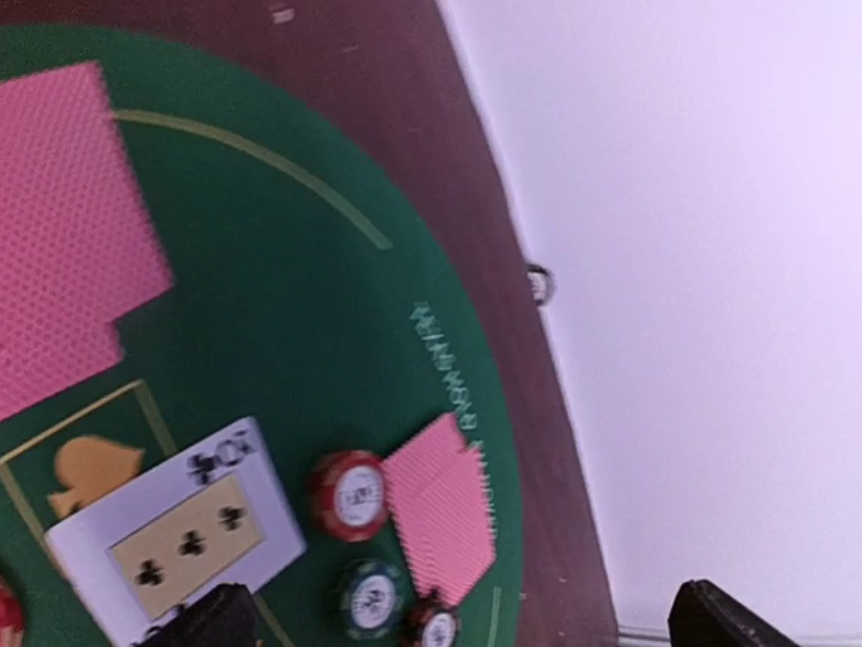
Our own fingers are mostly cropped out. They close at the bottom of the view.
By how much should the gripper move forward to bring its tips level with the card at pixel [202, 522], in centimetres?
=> 5.7 centimetres
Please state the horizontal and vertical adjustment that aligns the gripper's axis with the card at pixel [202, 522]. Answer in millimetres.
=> Left: 92 millimetres, down: 32 millimetres
